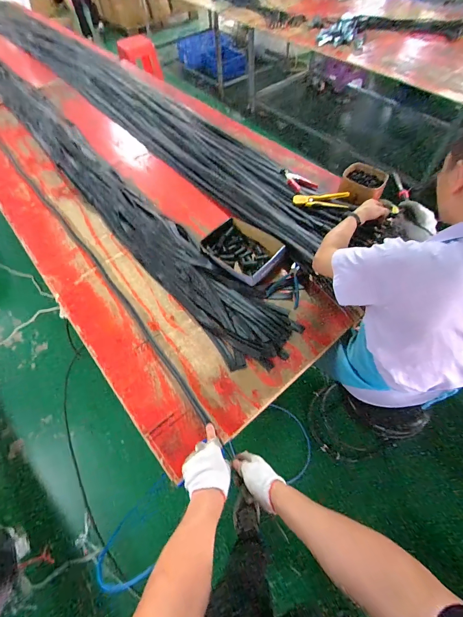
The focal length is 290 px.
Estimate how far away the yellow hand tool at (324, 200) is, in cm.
112.6
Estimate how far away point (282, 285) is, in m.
0.956
